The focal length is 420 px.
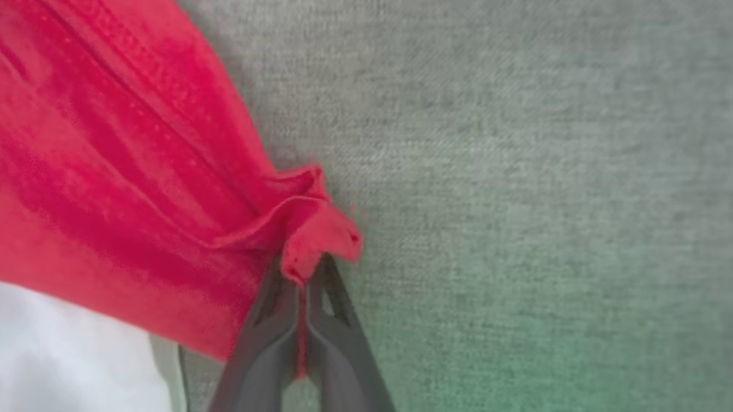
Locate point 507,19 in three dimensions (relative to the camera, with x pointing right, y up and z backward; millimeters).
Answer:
(24, 32, -77)

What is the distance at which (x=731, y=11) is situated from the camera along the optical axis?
7.6cm

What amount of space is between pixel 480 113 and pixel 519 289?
0.102ft

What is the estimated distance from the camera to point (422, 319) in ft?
0.267

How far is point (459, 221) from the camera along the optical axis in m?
0.079

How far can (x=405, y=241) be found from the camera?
0.265ft

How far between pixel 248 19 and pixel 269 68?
0.44 inches

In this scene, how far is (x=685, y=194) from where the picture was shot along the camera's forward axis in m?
0.076

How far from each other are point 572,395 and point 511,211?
0.110 feet

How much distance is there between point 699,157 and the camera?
76 mm

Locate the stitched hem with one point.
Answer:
(90,50)

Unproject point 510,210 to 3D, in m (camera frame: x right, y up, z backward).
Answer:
(0.024, -0.001, -0.078)

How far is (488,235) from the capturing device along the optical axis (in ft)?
0.257

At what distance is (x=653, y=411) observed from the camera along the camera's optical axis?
8.0cm
